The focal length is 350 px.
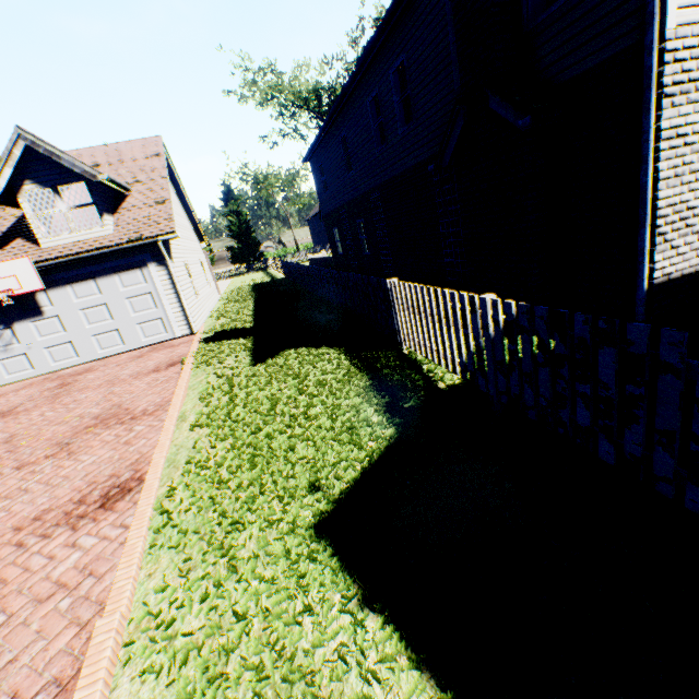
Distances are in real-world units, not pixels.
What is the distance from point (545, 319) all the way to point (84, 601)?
4.87 meters

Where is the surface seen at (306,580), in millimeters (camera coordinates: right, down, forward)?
(-365, 1953, 2955)

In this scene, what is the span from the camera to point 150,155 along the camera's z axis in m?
14.4

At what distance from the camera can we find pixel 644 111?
14.2ft

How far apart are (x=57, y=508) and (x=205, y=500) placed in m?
2.20

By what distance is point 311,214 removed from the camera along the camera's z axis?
202ft

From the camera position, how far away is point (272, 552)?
3260 millimetres

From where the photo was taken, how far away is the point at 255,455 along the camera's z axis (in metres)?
4.56

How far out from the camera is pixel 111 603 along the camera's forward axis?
3.08 metres

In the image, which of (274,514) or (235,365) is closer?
(274,514)

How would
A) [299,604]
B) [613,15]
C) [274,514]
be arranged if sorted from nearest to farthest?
1. [299,604]
2. [274,514]
3. [613,15]

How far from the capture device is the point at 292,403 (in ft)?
18.9

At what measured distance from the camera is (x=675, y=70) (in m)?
4.20

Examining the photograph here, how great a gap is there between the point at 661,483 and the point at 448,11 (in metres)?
9.04

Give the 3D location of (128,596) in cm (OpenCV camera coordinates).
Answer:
(-198, 221, 312)

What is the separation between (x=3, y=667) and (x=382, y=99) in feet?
44.3

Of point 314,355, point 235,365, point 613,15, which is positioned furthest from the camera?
point 235,365

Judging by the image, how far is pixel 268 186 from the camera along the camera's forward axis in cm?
6322

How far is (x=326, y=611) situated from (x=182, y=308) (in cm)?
1199

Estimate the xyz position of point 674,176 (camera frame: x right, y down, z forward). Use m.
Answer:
(4.26, -2.27, 4.58)

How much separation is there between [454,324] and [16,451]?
8.02 meters

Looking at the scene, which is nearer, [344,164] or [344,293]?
[344,293]

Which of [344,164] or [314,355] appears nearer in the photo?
[314,355]
